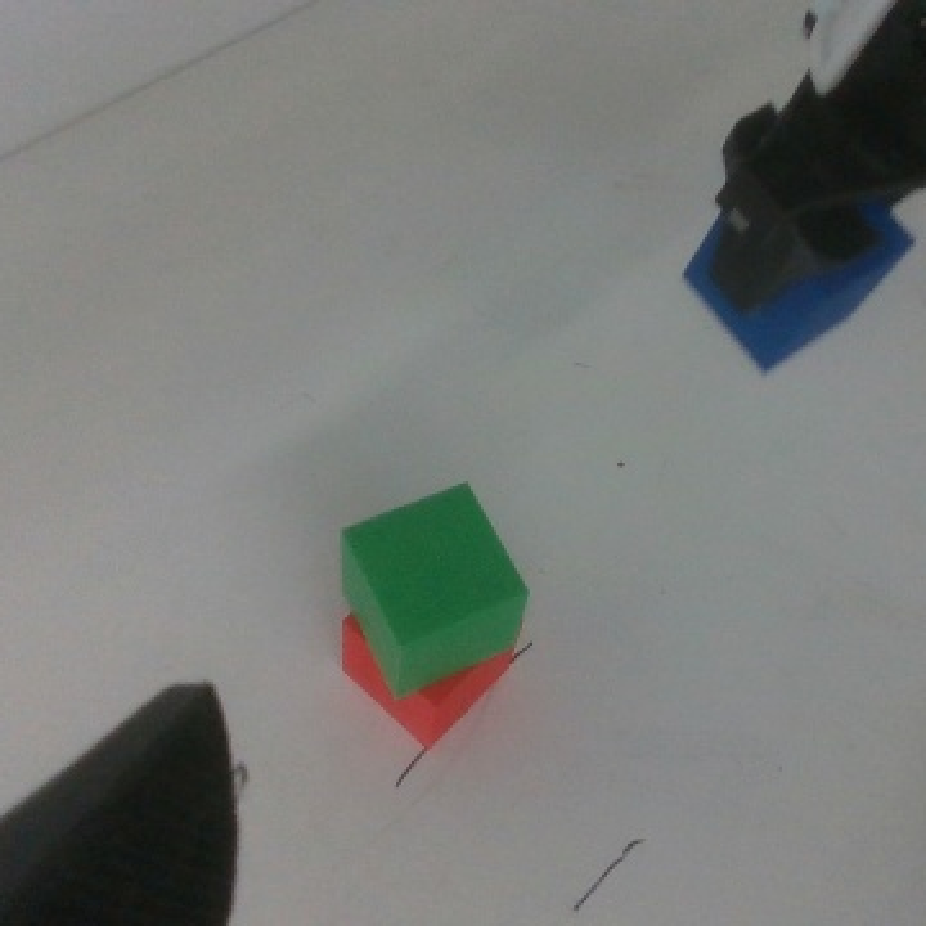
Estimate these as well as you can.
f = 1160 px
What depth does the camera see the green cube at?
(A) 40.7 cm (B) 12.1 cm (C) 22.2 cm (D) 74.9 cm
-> (A) 40.7 cm
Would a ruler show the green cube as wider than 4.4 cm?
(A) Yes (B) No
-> (A) Yes
